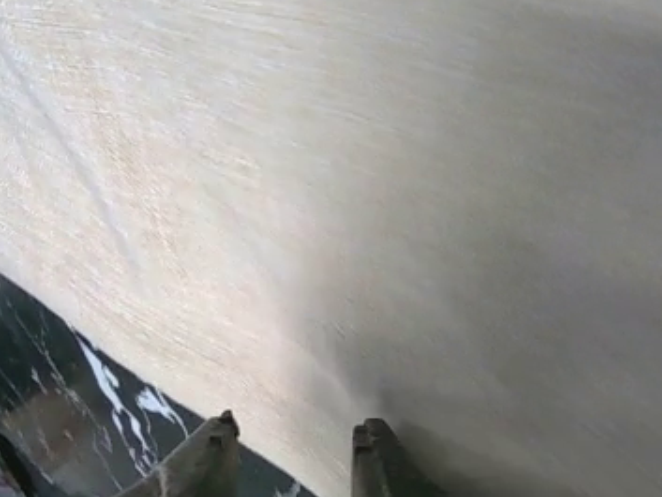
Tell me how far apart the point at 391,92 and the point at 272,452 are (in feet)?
0.382

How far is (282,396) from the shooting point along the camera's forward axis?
17.7 centimetres

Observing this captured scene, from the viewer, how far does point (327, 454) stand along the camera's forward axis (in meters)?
0.176

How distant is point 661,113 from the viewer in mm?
83

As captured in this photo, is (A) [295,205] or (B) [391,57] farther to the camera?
(A) [295,205]

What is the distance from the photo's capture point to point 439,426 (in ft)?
0.456

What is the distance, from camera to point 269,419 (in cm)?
18.7

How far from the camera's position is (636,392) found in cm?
10.3

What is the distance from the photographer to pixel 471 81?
97 millimetres

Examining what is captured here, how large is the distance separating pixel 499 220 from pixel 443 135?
1.3cm

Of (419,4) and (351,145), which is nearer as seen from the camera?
(419,4)

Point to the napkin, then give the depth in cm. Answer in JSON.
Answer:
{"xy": [586, 122], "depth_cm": 9.0}

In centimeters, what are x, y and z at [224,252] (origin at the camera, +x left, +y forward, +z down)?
(2.1, 16.0, 0.1)

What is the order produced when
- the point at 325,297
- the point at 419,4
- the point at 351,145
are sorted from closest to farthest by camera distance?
1. the point at 419,4
2. the point at 351,145
3. the point at 325,297

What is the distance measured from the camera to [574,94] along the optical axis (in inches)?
3.50

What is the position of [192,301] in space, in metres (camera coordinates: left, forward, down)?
(0.031, 0.182, 0.012)

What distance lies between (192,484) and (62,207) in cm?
11.9

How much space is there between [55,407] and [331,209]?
261mm
